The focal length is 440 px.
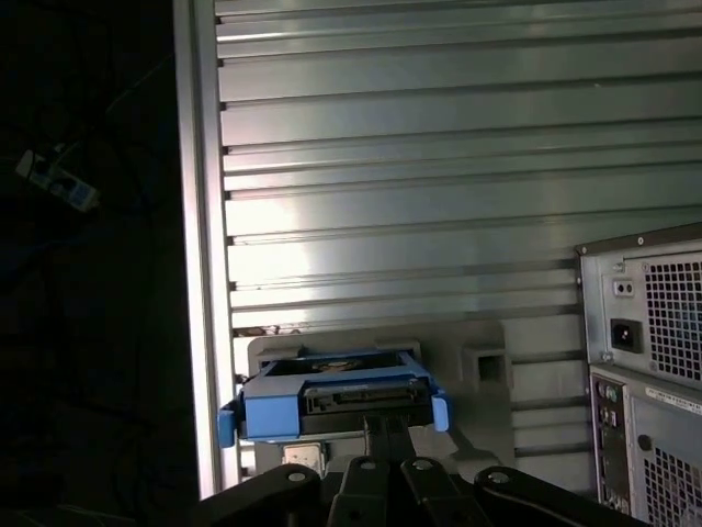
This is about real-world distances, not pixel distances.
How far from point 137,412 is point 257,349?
100.8 cm

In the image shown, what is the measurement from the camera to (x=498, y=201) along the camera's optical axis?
1.240 ft

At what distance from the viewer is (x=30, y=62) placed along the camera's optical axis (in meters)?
1.21

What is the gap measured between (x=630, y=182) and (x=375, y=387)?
311 mm

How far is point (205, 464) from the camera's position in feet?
1.21

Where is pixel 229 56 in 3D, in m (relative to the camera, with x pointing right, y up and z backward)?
(-0.108, 0.188, -0.383)

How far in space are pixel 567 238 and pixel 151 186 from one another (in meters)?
1.13

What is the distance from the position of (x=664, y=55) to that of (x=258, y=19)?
14.33 inches

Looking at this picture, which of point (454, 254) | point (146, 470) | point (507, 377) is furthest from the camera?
point (146, 470)

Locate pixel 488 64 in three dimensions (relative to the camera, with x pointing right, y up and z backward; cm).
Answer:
(12.2, 18.2, -38.3)

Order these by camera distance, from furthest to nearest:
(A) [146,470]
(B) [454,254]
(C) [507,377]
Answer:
(A) [146,470], (B) [454,254], (C) [507,377]

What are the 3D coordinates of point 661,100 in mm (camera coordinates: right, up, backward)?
(277, 150, -382)

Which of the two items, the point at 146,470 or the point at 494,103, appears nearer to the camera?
the point at 494,103

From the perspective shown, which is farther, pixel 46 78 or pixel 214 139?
pixel 46 78

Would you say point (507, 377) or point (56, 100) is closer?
point (507, 377)

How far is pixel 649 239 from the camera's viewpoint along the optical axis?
281mm

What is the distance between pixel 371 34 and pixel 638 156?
0.855 feet

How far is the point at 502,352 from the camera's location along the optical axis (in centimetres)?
33.0

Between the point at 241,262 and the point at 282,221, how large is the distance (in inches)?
1.98

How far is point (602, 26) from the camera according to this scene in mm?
384

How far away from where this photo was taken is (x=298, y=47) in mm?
383

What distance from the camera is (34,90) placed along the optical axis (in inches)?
47.35

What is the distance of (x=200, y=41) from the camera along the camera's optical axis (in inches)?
15.07
